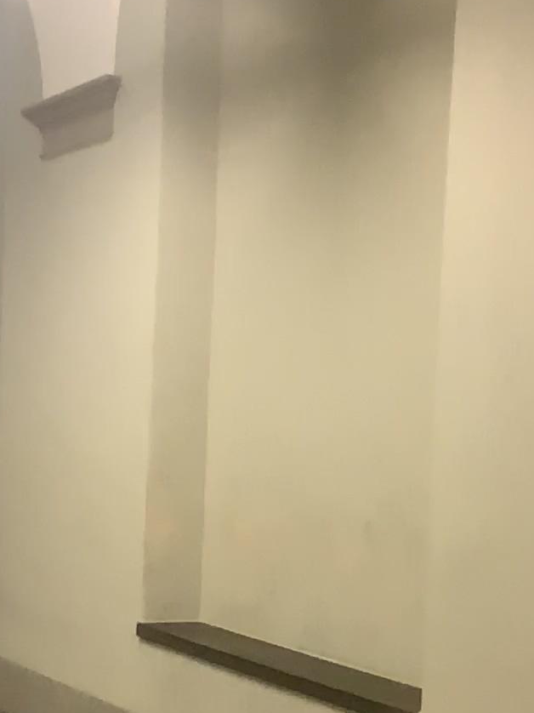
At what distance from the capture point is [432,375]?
14.0 ft

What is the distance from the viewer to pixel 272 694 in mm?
4784

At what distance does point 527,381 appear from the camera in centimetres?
381

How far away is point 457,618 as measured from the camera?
13.0 feet

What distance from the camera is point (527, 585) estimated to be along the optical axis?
12.3ft

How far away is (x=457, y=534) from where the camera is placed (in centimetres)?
399

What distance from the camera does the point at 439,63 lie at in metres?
4.67
